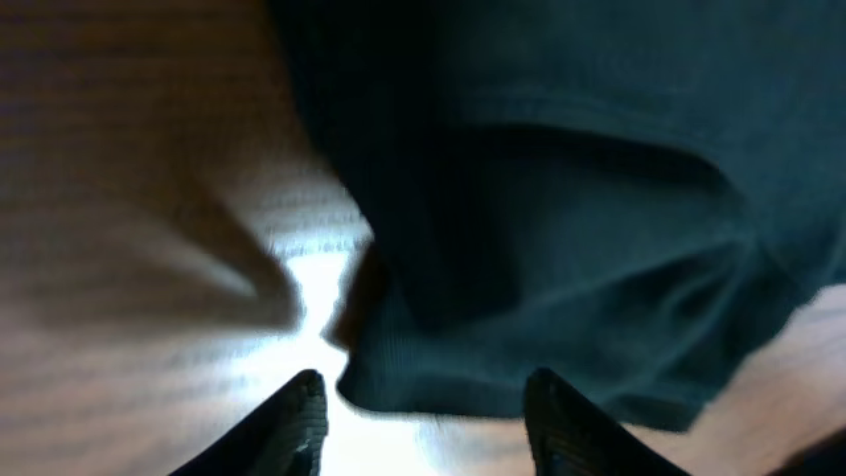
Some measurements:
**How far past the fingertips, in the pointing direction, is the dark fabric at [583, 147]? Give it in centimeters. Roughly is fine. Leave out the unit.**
4

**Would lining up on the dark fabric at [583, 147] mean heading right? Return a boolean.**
true

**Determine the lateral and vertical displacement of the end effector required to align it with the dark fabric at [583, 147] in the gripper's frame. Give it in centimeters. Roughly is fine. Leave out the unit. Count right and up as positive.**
(4, 4)

